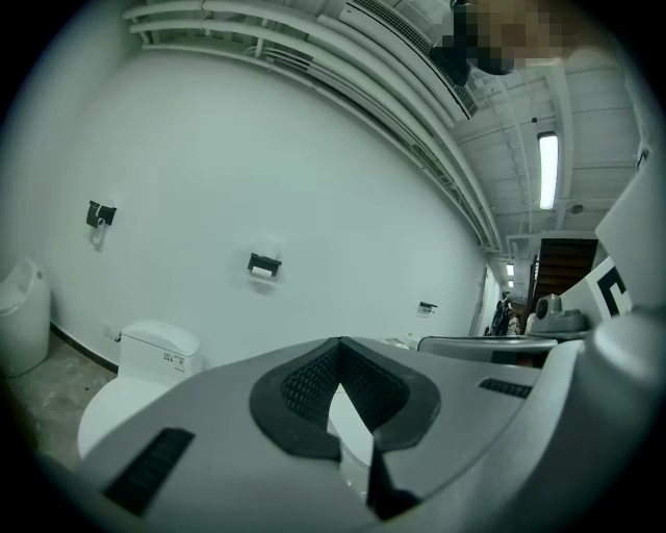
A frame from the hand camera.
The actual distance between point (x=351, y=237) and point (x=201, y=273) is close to 98 centimetres.
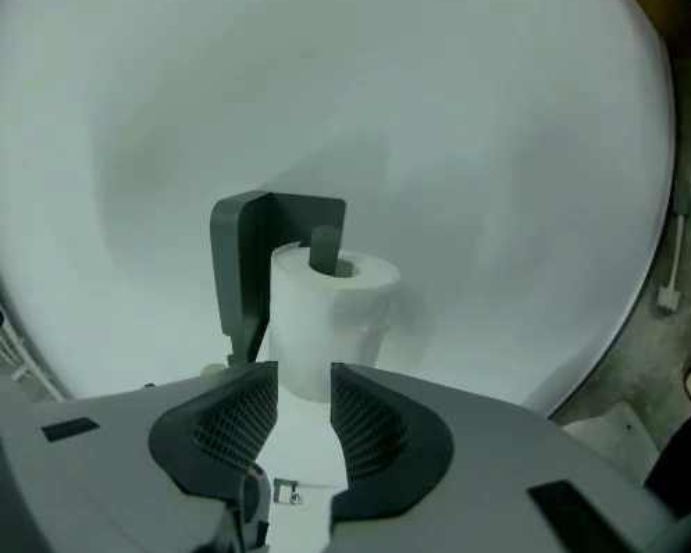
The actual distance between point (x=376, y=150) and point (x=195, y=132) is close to 19 centimetres.
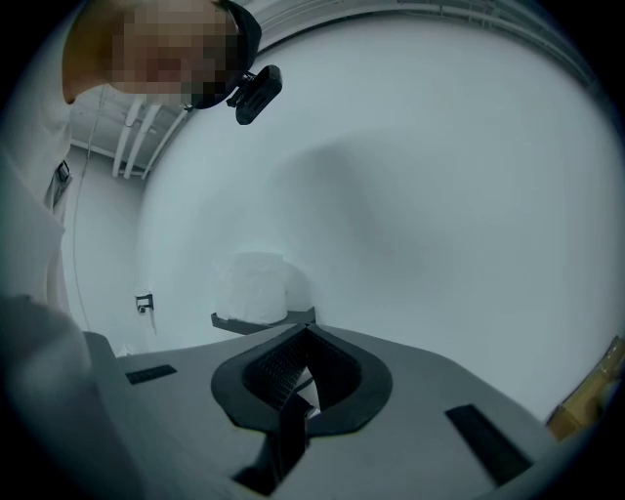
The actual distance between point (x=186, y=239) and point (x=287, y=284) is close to 46 centimetres.
